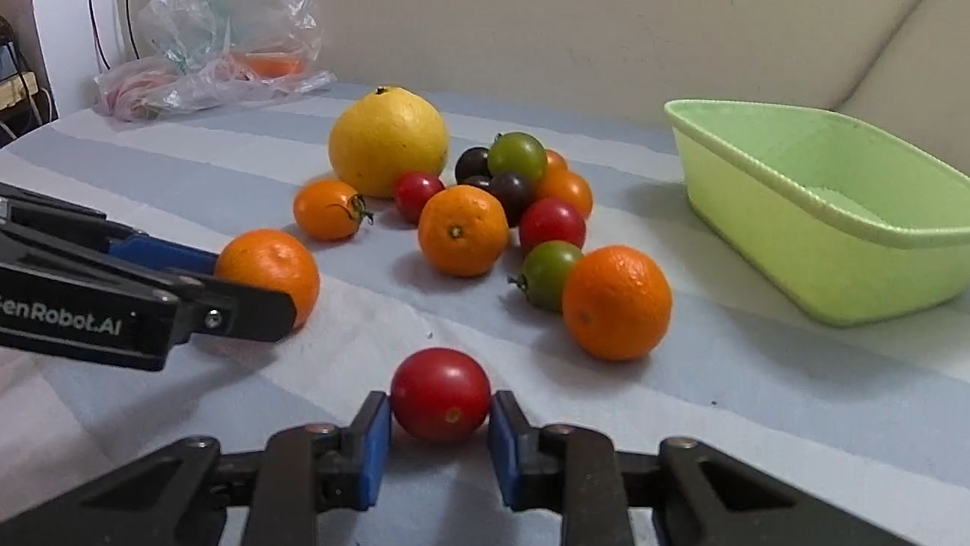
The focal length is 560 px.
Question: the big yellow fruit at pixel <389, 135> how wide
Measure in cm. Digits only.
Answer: 6.1

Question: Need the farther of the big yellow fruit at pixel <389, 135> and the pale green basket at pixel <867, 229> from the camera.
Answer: big yellow fruit

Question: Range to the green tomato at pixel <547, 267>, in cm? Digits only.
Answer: 20.7

